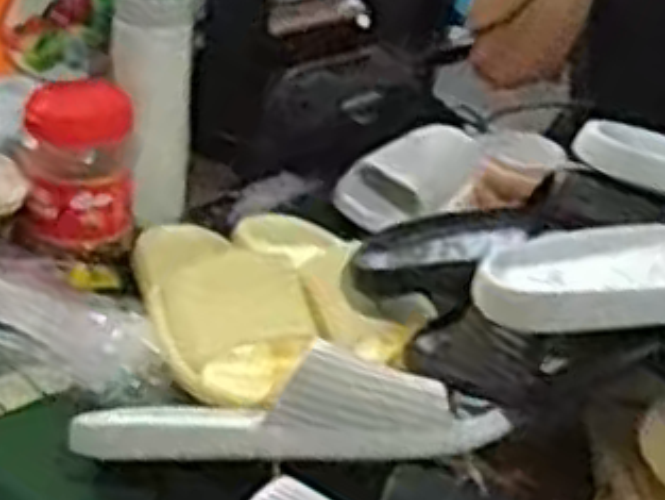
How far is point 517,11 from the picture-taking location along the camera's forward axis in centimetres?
128.0

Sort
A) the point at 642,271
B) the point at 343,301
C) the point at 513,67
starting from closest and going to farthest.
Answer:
the point at 642,271, the point at 343,301, the point at 513,67

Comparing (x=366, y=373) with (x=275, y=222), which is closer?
(x=366, y=373)

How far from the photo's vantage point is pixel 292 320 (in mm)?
965

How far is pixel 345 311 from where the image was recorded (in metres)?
0.96

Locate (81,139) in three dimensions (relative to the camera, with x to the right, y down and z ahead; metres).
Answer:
(-0.197, -0.087, 1.049)

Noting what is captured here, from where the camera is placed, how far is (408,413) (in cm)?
78.2

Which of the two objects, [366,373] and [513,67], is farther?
[513,67]

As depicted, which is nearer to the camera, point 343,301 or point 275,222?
point 343,301

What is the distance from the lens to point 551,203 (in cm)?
88.2

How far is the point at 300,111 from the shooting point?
1.22m

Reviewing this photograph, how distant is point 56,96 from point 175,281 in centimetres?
20.1

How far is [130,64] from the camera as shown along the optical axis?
1050 millimetres

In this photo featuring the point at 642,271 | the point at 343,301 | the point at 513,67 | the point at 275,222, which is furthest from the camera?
the point at 513,67

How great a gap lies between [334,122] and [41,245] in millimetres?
319

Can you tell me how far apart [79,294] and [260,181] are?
22.6 cm

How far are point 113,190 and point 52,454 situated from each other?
0.26 meters

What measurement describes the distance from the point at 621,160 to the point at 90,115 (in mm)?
423

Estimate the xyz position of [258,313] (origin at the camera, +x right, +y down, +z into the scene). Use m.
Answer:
(-0.053, 0.046, 0.964)

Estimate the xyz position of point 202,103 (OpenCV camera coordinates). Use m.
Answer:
(-0.119, -0.135, 1.222)

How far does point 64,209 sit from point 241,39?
268mm

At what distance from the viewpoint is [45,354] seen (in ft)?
3.15

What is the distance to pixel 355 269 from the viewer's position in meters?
0.96
